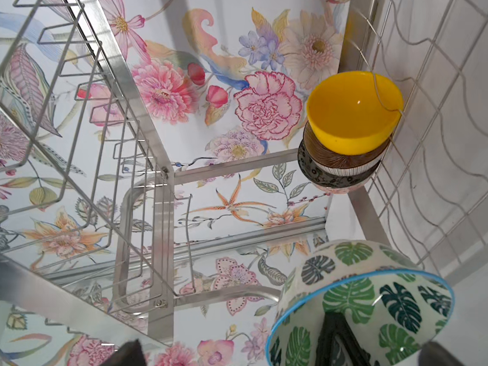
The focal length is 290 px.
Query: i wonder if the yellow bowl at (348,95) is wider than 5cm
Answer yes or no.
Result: Yes.
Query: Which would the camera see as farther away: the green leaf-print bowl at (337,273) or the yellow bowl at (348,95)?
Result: yellow bowl
